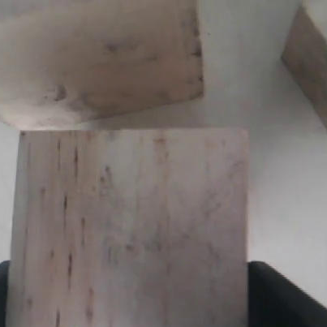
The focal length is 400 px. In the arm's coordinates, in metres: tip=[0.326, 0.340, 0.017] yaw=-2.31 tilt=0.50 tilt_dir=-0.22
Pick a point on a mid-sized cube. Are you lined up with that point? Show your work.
Mid-sized cube: pixel (129, 251)
Where the gripper would land: (137, 290)
Offset right in the image ~ 0.005 m (as if seen from straight overhead; perspective puts the point's pixel left of the landing spot)
Offset up in the image ~ 0.014 m
Image right, in the arm's axes = (cos(yaw), sin(yaw)) = (cos(-2.31), sin(-2.31)) = (-0.674, -0.739)
Image up, in the arm's axes = (-sin(yaw), cos(yaw)) = (0.739, -0.674)
Move = offset right * image right + offset up * image up = 0.005 * (-0.674, -0.739) + 0.014 * (0.739, -0.674) = (0.007, -0.013) m
Goal = tip + move = (0.326, 0.340) + (0.007, -0.013) = (0.333, 0.327) m
Distance to move = sqrt(0.007**2 + (-0.013)**2) = 0.015 m
Lined up (within 0.02 m)? 0.015 < 0.02, so yes
